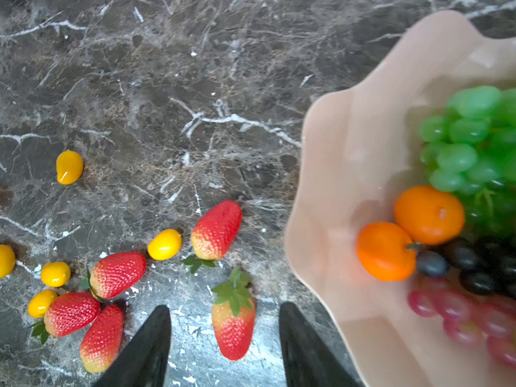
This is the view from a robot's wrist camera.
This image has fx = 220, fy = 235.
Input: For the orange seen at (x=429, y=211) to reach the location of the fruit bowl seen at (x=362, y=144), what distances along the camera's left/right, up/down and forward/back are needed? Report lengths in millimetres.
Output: left: 36, up: 52, forward: 23
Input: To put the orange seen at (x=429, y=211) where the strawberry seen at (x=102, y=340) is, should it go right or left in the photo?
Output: left
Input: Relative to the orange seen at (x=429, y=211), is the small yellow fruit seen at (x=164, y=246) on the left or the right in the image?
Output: left
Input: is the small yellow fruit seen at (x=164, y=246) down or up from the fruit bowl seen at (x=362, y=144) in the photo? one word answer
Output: down
